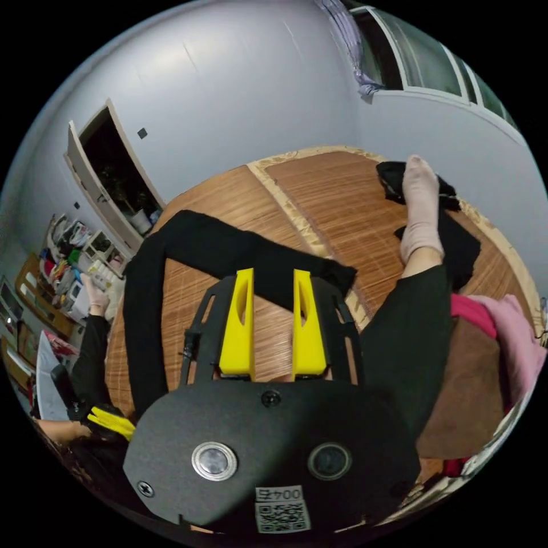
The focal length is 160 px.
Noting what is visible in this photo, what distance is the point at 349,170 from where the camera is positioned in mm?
741

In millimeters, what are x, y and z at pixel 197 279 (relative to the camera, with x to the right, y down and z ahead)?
(-255, 4, 489)

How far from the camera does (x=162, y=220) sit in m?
0.99

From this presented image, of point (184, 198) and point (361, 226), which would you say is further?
point (184, 198)

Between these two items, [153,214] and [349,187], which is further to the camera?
[153,214]

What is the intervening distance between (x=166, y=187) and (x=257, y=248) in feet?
6.95

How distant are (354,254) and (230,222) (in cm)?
50.8

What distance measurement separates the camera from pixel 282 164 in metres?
1.02

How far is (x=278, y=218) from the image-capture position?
56.3 centimetres

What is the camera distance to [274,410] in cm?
4.1

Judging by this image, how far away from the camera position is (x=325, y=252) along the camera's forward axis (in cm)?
41.7

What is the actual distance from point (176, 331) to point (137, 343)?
0.17 m

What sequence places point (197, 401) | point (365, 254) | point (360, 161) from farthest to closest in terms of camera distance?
point (360, 161)
point (365, 254)
point (197, 401)

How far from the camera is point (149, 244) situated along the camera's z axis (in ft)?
2.43

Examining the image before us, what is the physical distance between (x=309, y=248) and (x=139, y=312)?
0.62m

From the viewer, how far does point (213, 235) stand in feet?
1.95

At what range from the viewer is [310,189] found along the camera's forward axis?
2.160ft

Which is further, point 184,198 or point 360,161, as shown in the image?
point 184,198

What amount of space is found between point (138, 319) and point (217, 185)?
107.1cm

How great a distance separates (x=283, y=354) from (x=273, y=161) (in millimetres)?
1408

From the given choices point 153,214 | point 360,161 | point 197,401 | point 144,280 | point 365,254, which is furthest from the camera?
point 153,214

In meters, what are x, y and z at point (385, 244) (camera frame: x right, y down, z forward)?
(0.315, -0.095, 0.385)

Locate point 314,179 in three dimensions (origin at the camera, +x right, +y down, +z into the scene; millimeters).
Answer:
(204, -513, 726)
